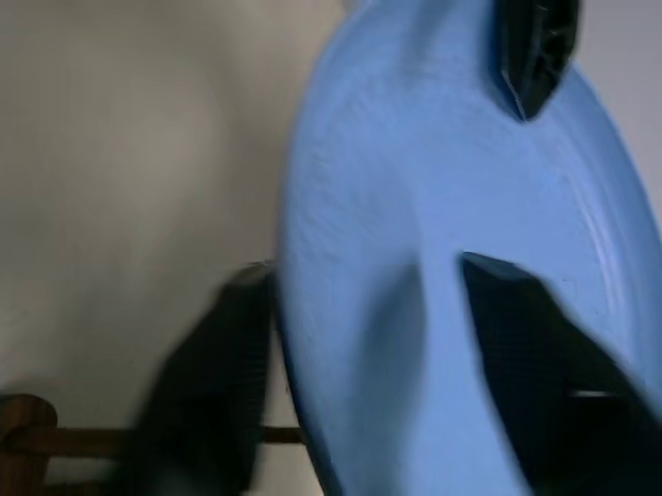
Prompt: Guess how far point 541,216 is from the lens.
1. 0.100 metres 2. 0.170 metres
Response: 2

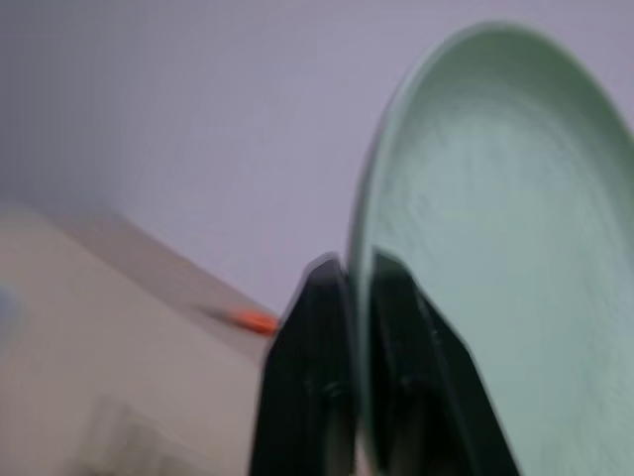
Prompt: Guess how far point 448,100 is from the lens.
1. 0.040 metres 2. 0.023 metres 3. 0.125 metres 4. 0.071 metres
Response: 3

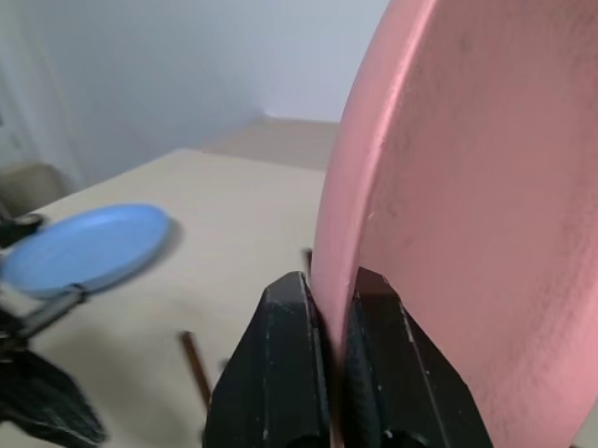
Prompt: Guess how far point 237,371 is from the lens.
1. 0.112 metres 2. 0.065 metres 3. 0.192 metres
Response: 2

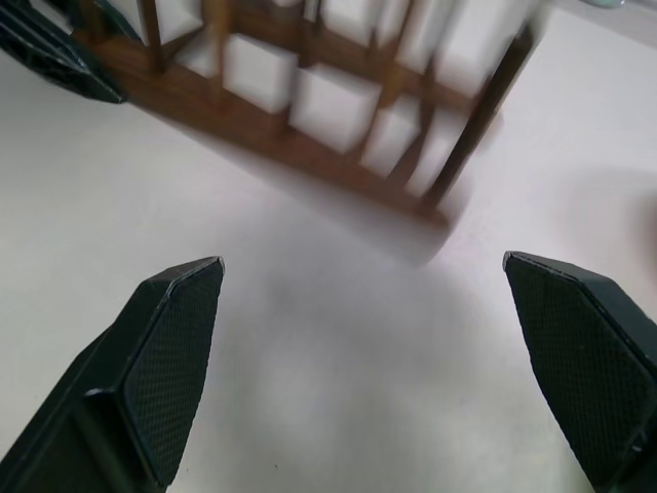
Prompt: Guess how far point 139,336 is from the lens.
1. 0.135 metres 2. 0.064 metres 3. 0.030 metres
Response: 2

